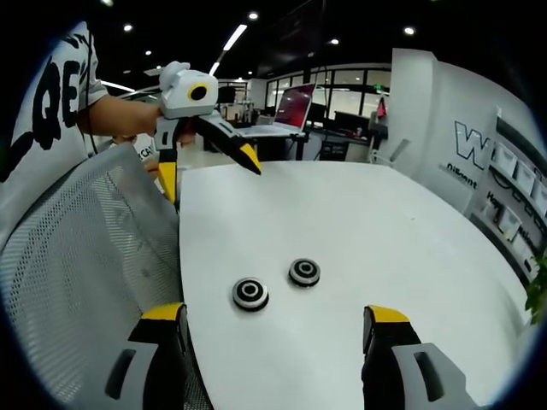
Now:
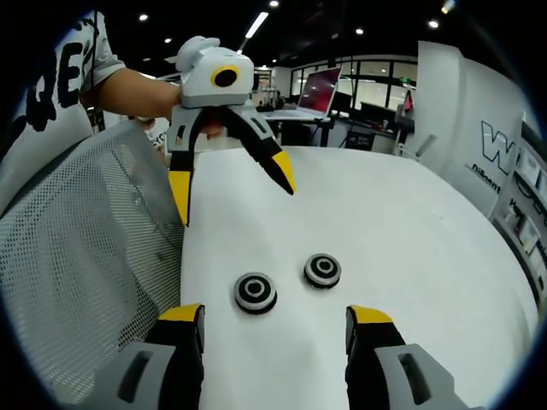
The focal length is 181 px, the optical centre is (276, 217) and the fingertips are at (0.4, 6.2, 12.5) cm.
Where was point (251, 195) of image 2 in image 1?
[233, 209]
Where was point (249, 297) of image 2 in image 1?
[246, 297]
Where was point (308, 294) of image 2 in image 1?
[294, 292]
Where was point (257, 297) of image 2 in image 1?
[253, 297]
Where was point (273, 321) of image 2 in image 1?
[266, 317]
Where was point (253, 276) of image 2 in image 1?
[248, 280]
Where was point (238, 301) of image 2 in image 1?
[236, 300]
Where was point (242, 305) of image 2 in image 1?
[239, 304]
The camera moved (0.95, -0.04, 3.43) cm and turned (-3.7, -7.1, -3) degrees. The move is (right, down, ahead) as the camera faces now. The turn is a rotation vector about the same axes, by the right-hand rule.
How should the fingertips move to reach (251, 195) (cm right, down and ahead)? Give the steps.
In image 1: (233, 209)
Lens distortion: small
With the camera's turn undone = (233, 209) rotated by (3.7, 7.1, 3) degrees = (257, 196)
Shift in x = 257 - 251 = 6 px, too small to triangulate
Depth by eye ≈ 33.7 cm
Right of the camera ≈ -4.6 cm
Down from the camera ≈ -4.3 cm
From the fingertips = (right, down, depth) - fingertips = (-4.6, -4.3, 33.7) - (0.4, 6.2, 12.5) = (-5.0, -10.5, 21.2) cm
Is that point where the fingertips would close? no
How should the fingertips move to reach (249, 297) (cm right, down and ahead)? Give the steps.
In image 1: (246, 297)
Lens distortion: too large to triangulate
Depth by eye ≈ 15.8 cm
Right of the camera ≈ -2.5 cm
Down from the camera ≈ 7.6 cm
From the fingertips = (right, down, depth) - fingertips = (-2.5, 7.6, 15.8) - (0.4, 6.2, 12.5) = (-2.9, 1.4, 3.3) cm
Is that point where the fingertips would close? no
